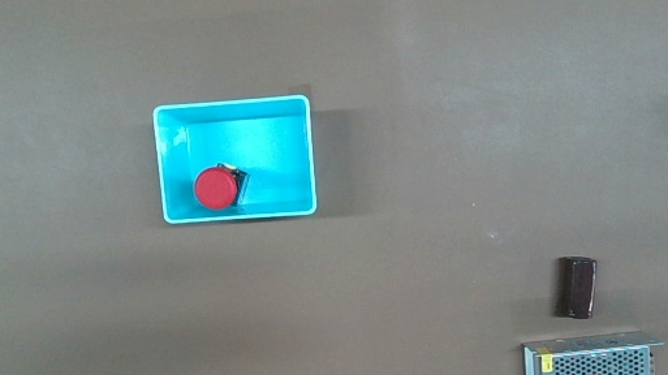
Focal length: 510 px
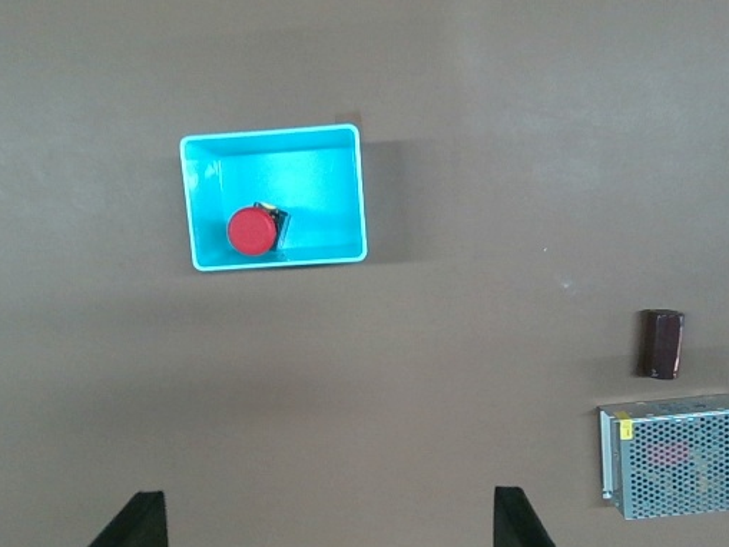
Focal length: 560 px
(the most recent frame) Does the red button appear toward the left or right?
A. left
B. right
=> A
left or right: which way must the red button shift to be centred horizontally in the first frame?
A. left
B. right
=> B
